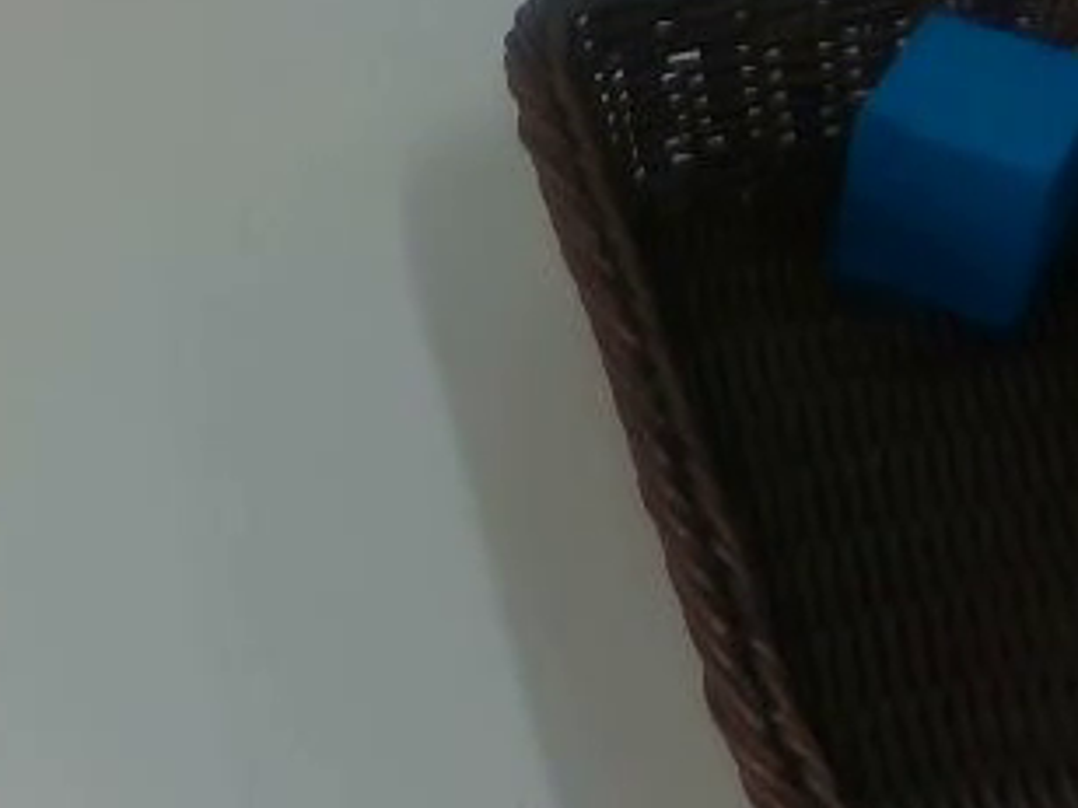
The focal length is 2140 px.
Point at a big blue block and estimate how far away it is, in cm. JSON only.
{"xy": [985, 117], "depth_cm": 51.9}
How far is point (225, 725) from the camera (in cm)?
49.1
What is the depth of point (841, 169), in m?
0.59
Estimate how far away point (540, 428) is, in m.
0.55
